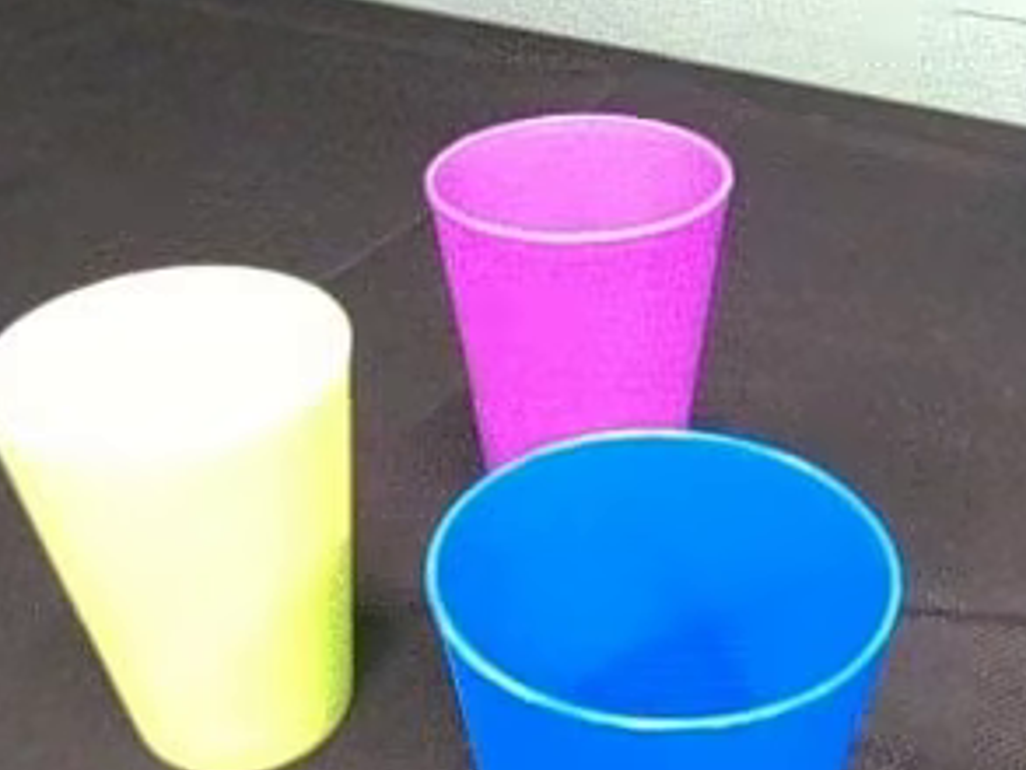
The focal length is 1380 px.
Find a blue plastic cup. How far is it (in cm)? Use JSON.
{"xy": [660, 603], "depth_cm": 22.5}
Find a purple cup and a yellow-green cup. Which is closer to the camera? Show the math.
Purple cup: at (544, 197), depth ~ 31.7 cm
Yellow-green cup: at (218, 442), depth ~ 20.8 cm
Depths: 20.8 < 31.7
Closer: yellow-green cup
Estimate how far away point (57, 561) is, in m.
0.234
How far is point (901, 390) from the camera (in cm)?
36.8
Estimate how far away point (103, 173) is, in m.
0.501
